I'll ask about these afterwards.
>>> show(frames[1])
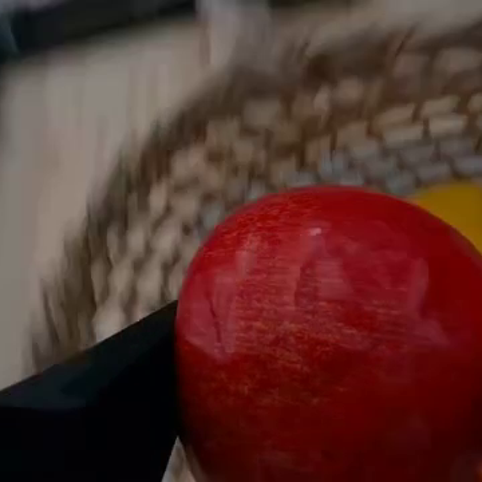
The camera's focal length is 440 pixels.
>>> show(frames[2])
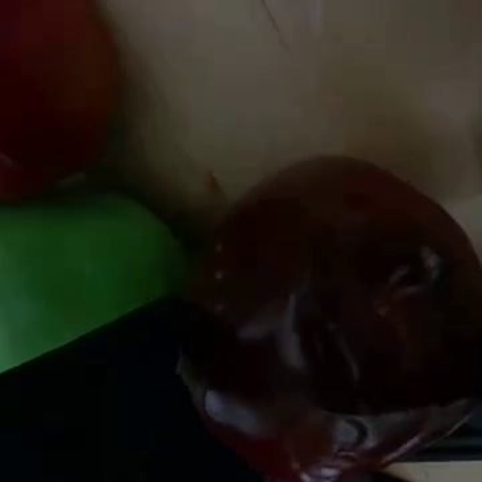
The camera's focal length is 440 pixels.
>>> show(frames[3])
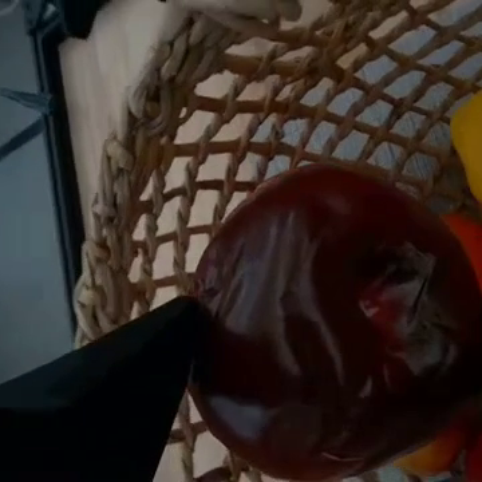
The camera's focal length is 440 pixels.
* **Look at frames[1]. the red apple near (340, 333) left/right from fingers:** 0.3 centimeters to the left
